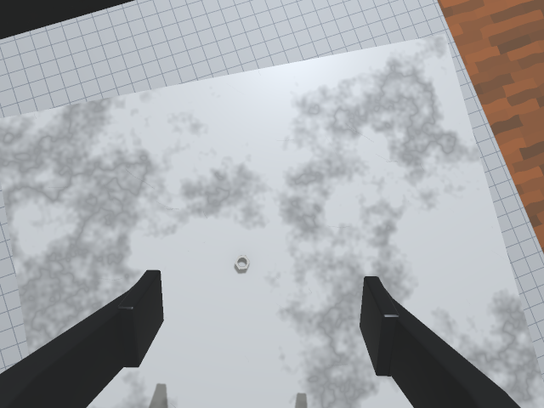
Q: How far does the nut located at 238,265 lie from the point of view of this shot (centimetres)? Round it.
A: 27 centimetres
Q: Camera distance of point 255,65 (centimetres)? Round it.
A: 30 centimetres
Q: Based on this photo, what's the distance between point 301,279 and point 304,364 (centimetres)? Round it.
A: 6 centimetres
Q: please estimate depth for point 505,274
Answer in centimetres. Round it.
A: 29 centimetres
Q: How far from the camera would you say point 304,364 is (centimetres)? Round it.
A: 27 centimetres
